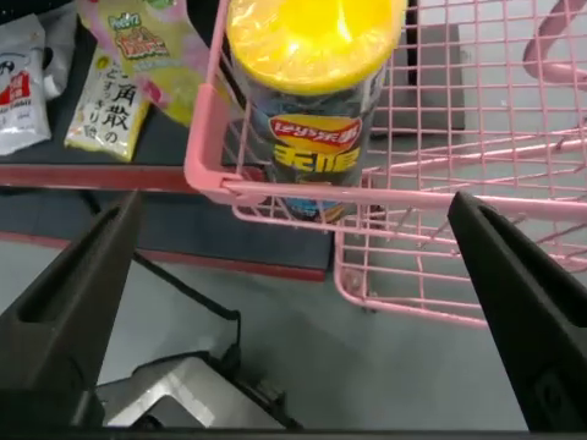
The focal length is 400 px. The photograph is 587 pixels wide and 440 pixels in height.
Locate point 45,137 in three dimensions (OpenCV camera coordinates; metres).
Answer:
(-0.397, -0.132, 0.612)

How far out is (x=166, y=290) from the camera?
3.368 ft

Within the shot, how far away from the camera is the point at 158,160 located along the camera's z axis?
0.54 meters

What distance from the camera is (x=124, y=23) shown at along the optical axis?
41.8cm

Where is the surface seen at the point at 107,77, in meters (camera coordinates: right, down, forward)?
(-0.281, -0.214, 0.583)

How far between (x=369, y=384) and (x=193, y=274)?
0.50m

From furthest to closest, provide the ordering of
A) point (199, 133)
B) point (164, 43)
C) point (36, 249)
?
point (36, 249), point (164, 43), point (199, 133)

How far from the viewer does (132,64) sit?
467 mm

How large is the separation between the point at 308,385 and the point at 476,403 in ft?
1.09

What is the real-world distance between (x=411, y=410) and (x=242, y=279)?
1.526 feet

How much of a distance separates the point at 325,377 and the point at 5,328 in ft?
2.92

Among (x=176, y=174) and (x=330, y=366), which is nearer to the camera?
(x=176, y=174)

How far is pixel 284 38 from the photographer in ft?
0.49

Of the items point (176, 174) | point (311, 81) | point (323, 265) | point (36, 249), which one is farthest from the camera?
point (36, 249)

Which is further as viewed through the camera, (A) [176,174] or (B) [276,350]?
(B) [276,350]

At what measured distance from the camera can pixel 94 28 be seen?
0.44 meters

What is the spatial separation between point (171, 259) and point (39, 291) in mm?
971

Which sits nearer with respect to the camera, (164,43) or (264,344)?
(164,43)

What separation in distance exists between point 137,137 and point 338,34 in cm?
48.3

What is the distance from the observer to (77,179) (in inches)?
23.86

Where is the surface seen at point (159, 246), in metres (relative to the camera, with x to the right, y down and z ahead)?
(-0.339, 0.067, 0.987)

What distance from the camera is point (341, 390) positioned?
87.6 cm

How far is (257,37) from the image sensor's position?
15.4cm
